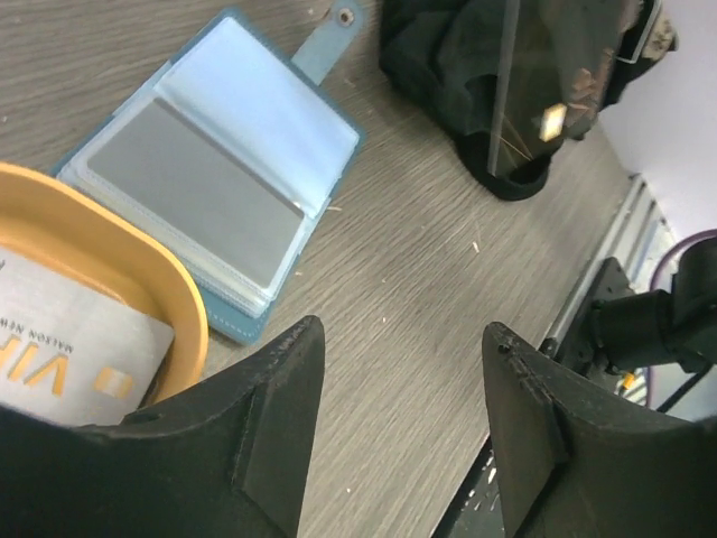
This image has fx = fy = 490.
Query: Advance the TCP 5 cm along its approach direction: would it remain short of the blue card holder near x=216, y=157?
Result: yes
Query: how far to the white VIP card from the fingertips
Measure in centimetres. Leave out the unit.
Result: 11.8
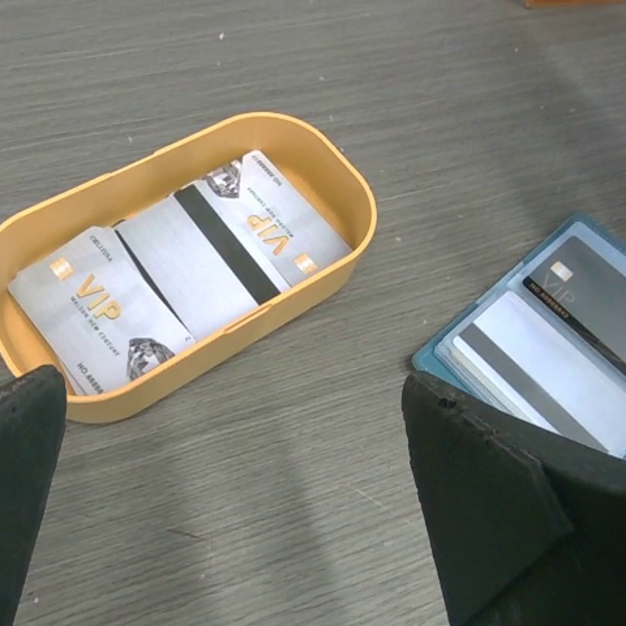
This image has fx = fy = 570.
Query: Advance the TCP 30 cm along its approach direction: would it remain short of the orange compartment box near x=118, y=194?
Result: no
